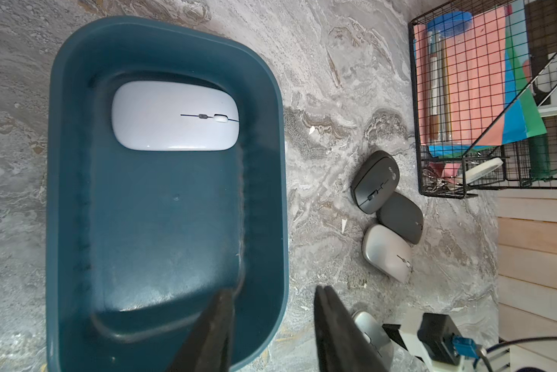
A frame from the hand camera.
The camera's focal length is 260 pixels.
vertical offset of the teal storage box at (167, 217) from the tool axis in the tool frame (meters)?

down 0.071 m

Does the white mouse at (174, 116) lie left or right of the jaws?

left

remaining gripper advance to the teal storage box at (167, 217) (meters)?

about 0.123 m

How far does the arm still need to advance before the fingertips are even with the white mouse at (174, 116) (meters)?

about 0.150 m

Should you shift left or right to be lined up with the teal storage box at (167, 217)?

left

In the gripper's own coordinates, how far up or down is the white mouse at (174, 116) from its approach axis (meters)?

up 0.011 m

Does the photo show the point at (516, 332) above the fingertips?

no

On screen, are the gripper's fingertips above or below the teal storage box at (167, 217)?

below

